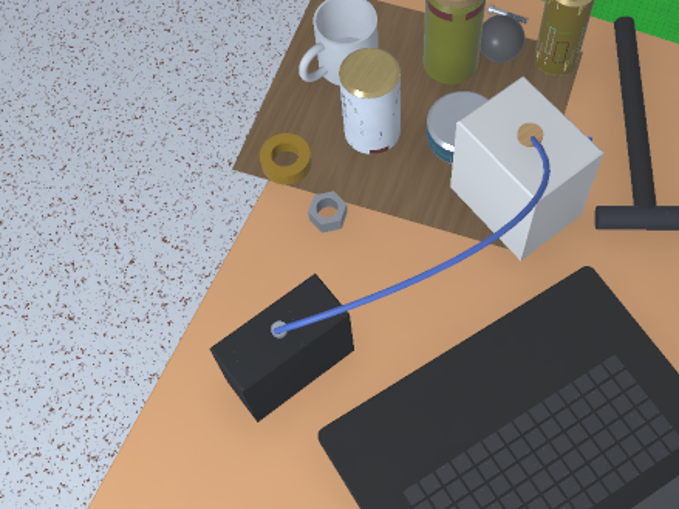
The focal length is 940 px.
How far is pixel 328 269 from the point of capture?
1.048 metres

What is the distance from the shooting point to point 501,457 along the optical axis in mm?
935

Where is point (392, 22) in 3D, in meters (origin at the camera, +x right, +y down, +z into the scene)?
(0.066, -0.292, 1.188)

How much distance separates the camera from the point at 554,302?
1.003 meters

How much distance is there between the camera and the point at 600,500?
2.988ft

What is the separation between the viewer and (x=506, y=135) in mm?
947

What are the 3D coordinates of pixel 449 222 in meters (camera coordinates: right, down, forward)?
(0.124, -0.037, 1.063)

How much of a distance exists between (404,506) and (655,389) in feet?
0.930

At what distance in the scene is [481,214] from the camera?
1.049m

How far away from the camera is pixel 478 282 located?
3.383ft

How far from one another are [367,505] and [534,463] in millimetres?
170

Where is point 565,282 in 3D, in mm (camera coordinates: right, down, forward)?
(244, 30, 1012)

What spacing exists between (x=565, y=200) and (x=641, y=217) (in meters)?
0.113

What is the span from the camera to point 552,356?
0.977m

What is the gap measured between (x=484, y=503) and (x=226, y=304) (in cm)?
34.7

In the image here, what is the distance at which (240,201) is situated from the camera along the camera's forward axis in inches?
85.07
